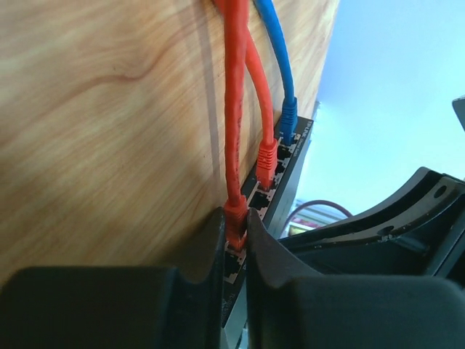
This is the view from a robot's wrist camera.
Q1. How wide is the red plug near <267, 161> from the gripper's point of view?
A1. About 1.1 centimeters.

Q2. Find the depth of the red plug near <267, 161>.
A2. About 16.3 centimeters.

